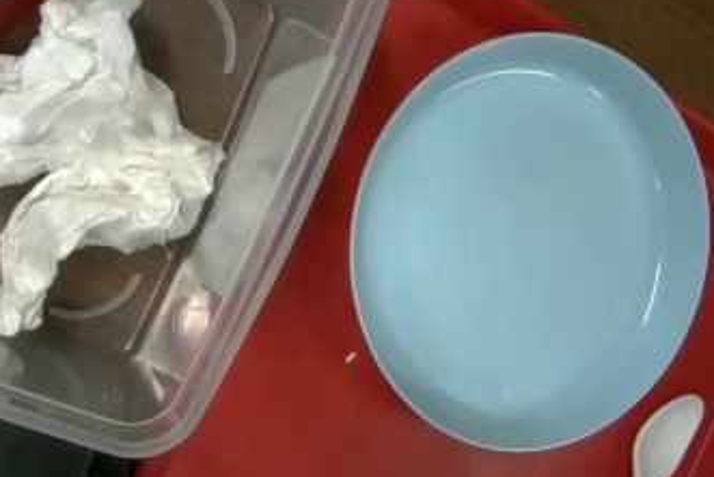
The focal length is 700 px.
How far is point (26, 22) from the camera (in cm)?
24.9
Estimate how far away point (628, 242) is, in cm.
34.4
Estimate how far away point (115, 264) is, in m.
0.282
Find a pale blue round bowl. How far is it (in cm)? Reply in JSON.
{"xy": [529, 227], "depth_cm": 32.9}
